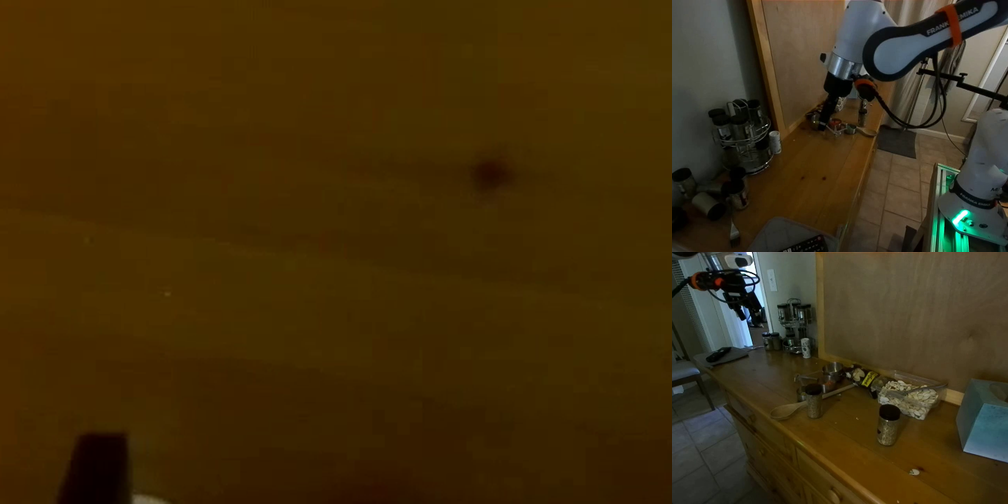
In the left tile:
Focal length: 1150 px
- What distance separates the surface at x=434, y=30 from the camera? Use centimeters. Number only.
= 34.3
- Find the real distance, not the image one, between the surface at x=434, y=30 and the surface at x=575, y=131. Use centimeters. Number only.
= 5.6
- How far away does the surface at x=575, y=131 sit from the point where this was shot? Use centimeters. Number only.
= 36.5
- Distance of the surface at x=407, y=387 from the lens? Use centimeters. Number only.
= 41.1
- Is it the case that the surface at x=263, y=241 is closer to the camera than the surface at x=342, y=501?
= yes
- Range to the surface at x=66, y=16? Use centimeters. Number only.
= 33.0
